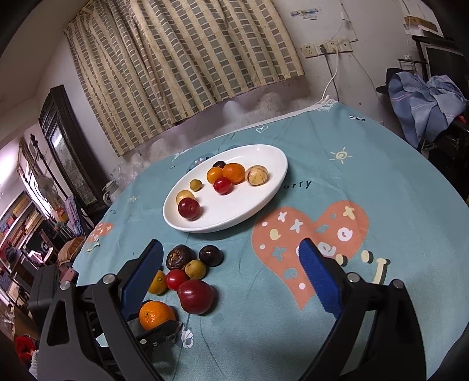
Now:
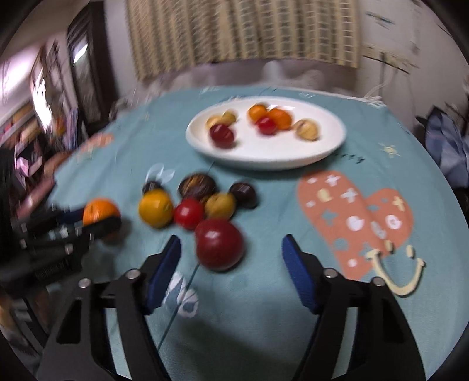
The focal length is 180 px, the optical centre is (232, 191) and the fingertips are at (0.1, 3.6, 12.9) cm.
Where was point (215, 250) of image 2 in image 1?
[193, 302]
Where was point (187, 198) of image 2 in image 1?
[172, 269]
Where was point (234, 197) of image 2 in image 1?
[203, 260]
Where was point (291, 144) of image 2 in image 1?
[245, 195]
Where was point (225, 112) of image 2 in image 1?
[189, 184]
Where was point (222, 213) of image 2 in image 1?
[196, 274]
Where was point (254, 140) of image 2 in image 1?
[215, 202]
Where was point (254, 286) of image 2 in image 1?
[227, 320]
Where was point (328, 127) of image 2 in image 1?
[273, 164]
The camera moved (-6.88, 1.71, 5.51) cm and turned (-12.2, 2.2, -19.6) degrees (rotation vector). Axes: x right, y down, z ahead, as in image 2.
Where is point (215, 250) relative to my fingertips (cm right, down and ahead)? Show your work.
Same point in image 1: (193, 302)
Lens distortion: too large to triangulate
Estimated depth ≈ 12.2 cm
Right of the camera = (x - centre x) * depth / focal length = (215 - 232) * 12.2 / 180 = -1.2 cm
Down from the camera = (y - centre y) * depth / focal length = (250 - 191) * 12.2 / 180 = 4.0 cm
Offset = (right, down, depth) - fingertips = (-1.2, 4.0, 12.2) - (0.1, 3.6, 12.9) = (-1.3, 0.4, -0.7) cm
Between the fingers? yes
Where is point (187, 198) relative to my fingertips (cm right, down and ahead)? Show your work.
Same point in image 1: (172, 269)
Lens distortion: too large to triangulate
Estimated depth ≈ 18.0 cm
Right of the camera = (x - centre x) * depth / focal length = (187 - 232) * 18.0 / 180 = -4.5 cm
Down from the camera = (y - centre y) * depth / focal length = (198 - 191) * 18.0 / 180 = 0.7 cm
Offset = (right, down, depth) - fingertips = (-4.5, 0.7, 18.0) - (0.1, 3.6, 12.9) = (-4.6, -2.9, 5.1) cm
Between the fingers? no
